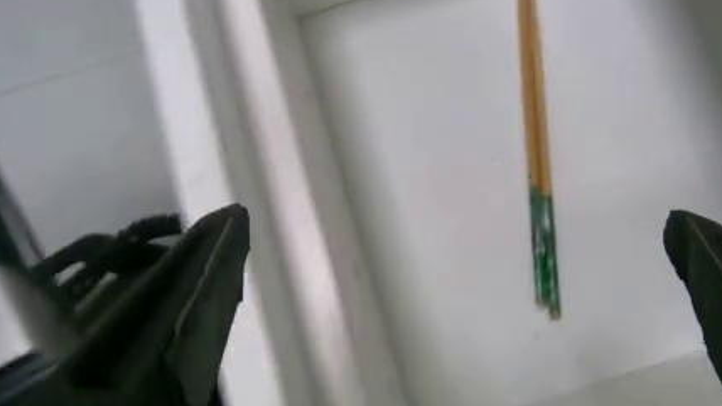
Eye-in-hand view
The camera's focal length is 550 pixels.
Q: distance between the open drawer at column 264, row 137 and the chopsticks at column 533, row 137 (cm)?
19.6 cm or so.
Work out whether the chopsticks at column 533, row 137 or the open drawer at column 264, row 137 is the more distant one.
The chopsticks is farther.
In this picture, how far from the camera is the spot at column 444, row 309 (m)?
Estimated at 0.332 m.
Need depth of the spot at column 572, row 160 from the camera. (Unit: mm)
343 mm or so.
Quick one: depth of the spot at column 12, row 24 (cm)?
Around 94.5 cm.
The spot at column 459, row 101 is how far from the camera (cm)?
Depth: 36.6 cm.
